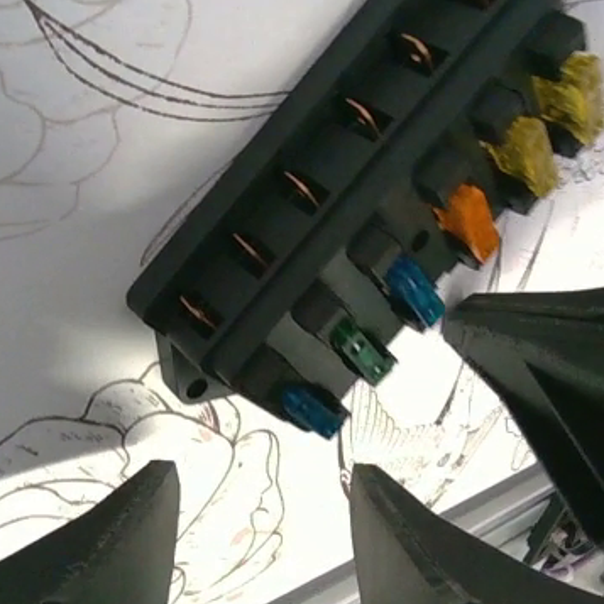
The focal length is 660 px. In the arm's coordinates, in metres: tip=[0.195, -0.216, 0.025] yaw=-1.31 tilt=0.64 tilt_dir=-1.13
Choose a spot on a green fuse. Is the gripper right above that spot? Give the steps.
Green fuse: pixel (361, 351)
Going straight down, the gripper lands at: (190, 416)
Offset right in the picture ≈ 0.019 m
Offset up in the picture ≈ 0.036 m
Picture right, in the arm's axes = (cos(yaw), sin(yaw)) = (cos(-1.31), sin(-1.31)) = (0.258, -0.966)
Picture up, in the arm's axes = (-sin(yaw), cos(yaw)) = (0.966, 0.258)
Move = offset right · picture right + offset up · picture up = 0.019 · (0.258, -0.966) + 0.036 · (0.966, 0.258) = (0.040, -0.009) m
Goal = tip + move = (0.195, -0.216) + (0.040, -0.009) = (0.235, -0.225) m
Distance to move = √(0.040² + (-0.009)²) = 0.041 m
Lined up (within 0.02 m)? 0.041 ≥ 0.02, so no
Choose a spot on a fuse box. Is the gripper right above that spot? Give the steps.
Fuse box: pixel (428, 122)
Going straight down, the gripper lands at: (190, 416)
Offset right in the picture ≈ 0.042 m
Offset up in the picture ≈ 0.071 m
Picture right, in the arm's axes = (cos(yaw), sin(yaw)) = (cos(-1.31), sin(-1.31)) = (0.258, -0.966)
Picture up, in the arm's axes = (-sin(yaw), cos(yaw)) = (0.966, 0.258)
Move = offset right · picture right + offset up · picture up = 0.042 · (0.258, -0.966) + 0.071 · (0.966, 0.258) = (0.079, -0.022) m
Goal = tip + move = (0.195, -0.216) + (0.079, -0.022) = (0.274, -0.238) m
Distance to move = √(0.079² + (-0.022)²) = 0.082 m
Lined up (within 0.02 m)? 0.082 ≥ 0.02, so no
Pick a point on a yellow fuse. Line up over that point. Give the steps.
Yellow fuse: pixel (571, 104)
Going straight down, the gripper lands at: (190, 416)
Offset right in the picture ≈ 0.068 m
Offset up in the picture ≈ 0.071 m
Picture right, in the arm's axes = (cos(yaw), sin(yaw)) = (cos(-1.31), sin(-1.31)) = (0.258, -0.966)
Picture up, in the arm's axes = (-sin(yaw), cos(yaw)) = (0.966, 0.258)
Move = offset right · picture right + offset up · picture up = 0.068 · (0.258, -0.966) + 0.071 · (0.966, 0.258) = (0.086, -0.047) m
Goal = tip + move = (0.195, -0.216) + (0.086, -0.047) = (0.281, -0.263) m
Distance to move = √(0.086² + (-0.047)²) = 0.098 m
Already lined up (within 0.02 m)? 0.098 ≥ 0.02, so no
